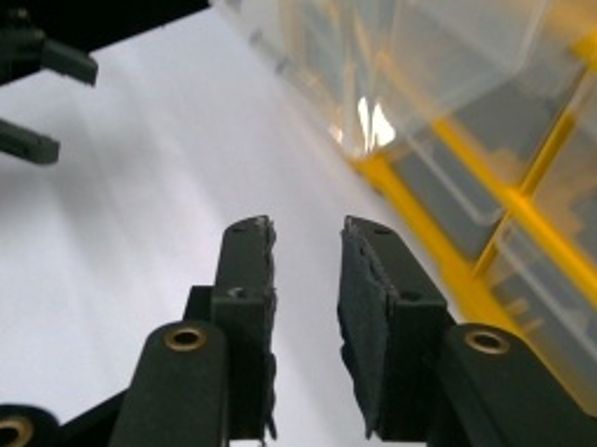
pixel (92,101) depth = 49.1 centimetres
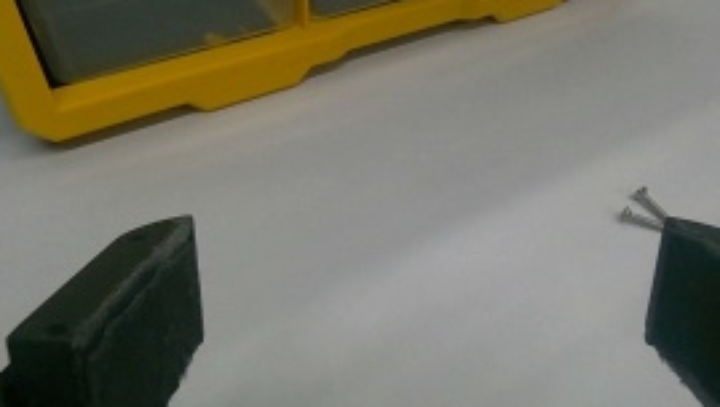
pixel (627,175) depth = 27.4 centimetres
